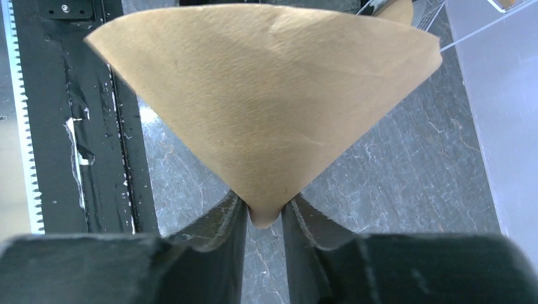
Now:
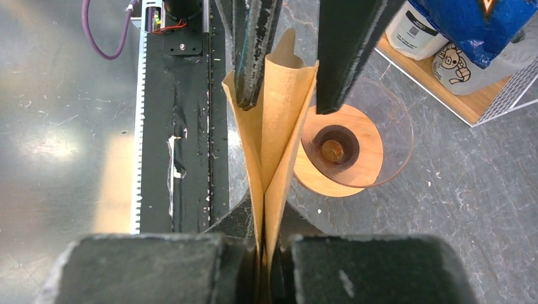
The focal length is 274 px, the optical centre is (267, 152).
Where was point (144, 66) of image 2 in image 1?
[14, 33]
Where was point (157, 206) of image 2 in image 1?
[64, 200]
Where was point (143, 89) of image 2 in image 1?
[18, 63]
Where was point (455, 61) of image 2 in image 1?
hidden
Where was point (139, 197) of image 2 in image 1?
[38, 193]
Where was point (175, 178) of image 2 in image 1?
[82, 166]
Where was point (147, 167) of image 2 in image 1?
[42, 157]
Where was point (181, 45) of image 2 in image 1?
[64, 7]
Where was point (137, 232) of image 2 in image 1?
[42, 232]
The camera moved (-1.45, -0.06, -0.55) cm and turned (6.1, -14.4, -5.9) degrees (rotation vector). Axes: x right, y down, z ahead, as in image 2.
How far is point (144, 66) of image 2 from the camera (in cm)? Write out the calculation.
Same point in image 1: (14, 33)
Lens distortion: small
With the camera's turn undone = (14, 33) rotated by (-6.1, 14.4, 5.9) degrees = (135, 65)
Shift in x = 135 - 144 = -9 px, too small to triangulate
Estimated depth: about 49.8 cm
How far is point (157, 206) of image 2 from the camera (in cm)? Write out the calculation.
Same point in image 1: (64, 200)
Lens distortion: small
With the camera's turn undone = (64, 200) rotated by (-6.1, 14.4, 5.9) degrees = (148, 207)
Shift in x = 148 - 157 = -9 px, too small to triangulate
Estimated depth: about 44.7 cm
